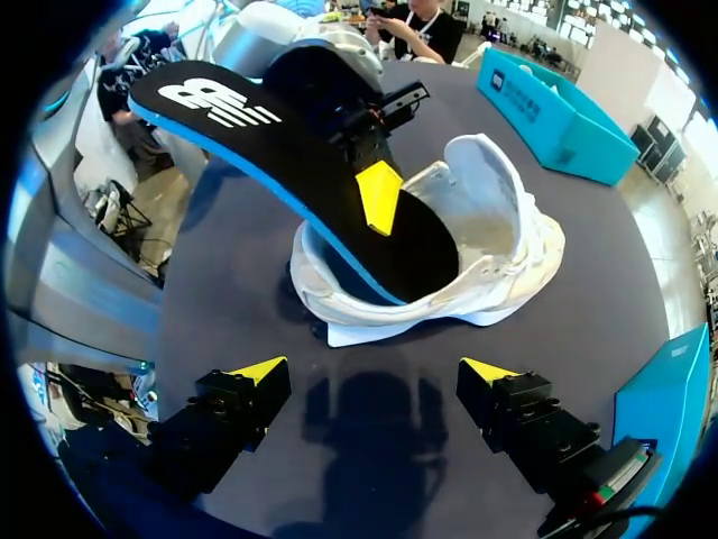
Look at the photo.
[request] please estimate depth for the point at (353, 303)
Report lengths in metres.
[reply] ~0.142 m
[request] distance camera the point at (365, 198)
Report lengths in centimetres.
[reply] ~12.9 cm
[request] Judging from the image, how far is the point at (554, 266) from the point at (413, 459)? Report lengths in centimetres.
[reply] ~23.9 cm
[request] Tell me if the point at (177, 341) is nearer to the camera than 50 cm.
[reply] yes
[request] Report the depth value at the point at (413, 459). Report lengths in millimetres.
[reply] ~173 mm
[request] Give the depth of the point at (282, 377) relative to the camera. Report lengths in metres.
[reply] ~0.095 m
